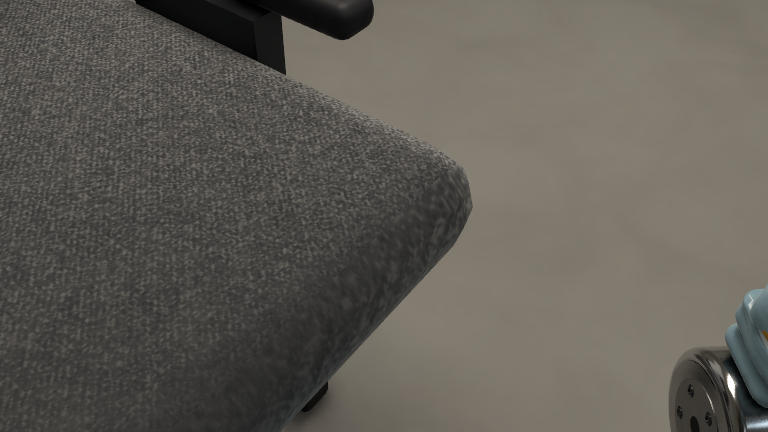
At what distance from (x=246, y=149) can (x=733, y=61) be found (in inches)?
71.61

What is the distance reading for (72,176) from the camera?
0.743 metres

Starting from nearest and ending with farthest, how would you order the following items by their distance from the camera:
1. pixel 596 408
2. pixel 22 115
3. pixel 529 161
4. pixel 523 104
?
pixel 22 115
pixel 596 408
pixel 529 161
pixel 523 104

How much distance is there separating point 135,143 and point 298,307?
290mm

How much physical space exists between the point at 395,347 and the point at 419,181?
67.3 cm

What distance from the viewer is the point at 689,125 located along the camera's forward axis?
1887mm

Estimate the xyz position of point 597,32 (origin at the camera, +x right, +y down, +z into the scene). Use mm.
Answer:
(657, -565, 2208)

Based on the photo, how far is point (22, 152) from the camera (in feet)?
2.519

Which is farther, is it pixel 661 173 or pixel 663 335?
pixel 661 173

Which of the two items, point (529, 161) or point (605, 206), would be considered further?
point (529, 161)

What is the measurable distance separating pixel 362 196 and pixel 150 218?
0.210 meters

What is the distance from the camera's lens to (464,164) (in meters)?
1.752

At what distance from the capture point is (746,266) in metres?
1.540

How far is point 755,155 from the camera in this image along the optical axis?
5.927ft

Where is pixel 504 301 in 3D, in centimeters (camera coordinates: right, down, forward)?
(24.4, 17.3, 145.5)

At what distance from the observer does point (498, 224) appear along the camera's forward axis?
1.610m

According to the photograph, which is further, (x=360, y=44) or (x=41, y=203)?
(x=360, y=44)

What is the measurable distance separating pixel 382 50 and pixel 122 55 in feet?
4.184

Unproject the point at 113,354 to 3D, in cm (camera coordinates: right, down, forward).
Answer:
(-22.3, 11.4, 59.2)

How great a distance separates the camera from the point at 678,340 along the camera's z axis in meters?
1.398

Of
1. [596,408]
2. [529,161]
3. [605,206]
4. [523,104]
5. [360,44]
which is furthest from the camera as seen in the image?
[360,44]

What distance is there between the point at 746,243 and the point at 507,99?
2.296 ft

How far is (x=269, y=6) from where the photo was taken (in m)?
0.891
